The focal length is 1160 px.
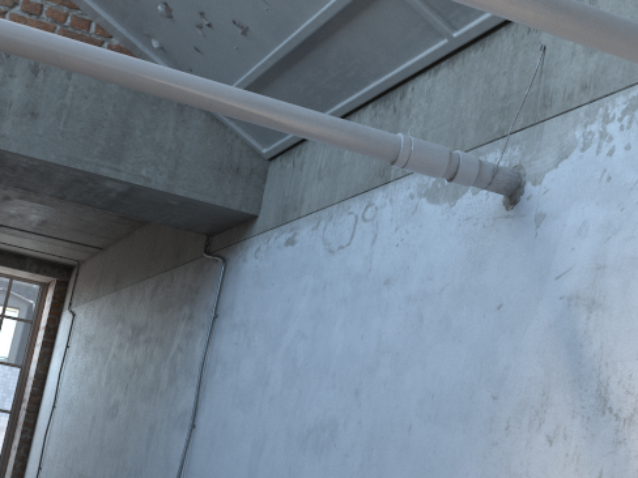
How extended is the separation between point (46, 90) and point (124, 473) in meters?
3.41

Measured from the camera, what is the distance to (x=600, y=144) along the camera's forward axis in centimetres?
349

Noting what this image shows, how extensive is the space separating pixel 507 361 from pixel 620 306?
23.5 inches

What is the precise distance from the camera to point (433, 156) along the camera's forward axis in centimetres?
379

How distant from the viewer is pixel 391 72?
5.19 m

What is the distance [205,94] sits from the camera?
11.7 ft

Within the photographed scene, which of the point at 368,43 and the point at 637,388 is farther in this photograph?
the point at 368,43

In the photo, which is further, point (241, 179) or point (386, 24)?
point (241, 179)

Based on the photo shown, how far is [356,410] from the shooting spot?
15.7 ft

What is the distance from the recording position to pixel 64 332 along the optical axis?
549 inches

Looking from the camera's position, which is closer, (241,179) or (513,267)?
(513,267)

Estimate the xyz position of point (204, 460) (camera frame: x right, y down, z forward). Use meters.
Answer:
(-0.67, 1.30, 6.77)

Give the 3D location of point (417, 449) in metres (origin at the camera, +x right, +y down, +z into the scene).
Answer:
(0.36, 0.76, 4.16)

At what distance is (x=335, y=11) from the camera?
501cm

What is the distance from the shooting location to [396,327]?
461cm

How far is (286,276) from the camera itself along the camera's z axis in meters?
6.14

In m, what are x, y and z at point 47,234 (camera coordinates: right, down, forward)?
(-2.91, -0.05, 12.45)

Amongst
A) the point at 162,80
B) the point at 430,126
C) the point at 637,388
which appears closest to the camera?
the point at 637,388

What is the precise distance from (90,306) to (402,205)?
8140mm

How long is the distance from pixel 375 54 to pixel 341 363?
1381 millimetres

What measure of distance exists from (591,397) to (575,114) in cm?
96

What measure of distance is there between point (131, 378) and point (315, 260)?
4.10 metres

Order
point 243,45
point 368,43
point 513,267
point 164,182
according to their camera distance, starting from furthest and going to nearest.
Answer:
point 164,182 → point 243,45 → point 368,43 → point 513,267
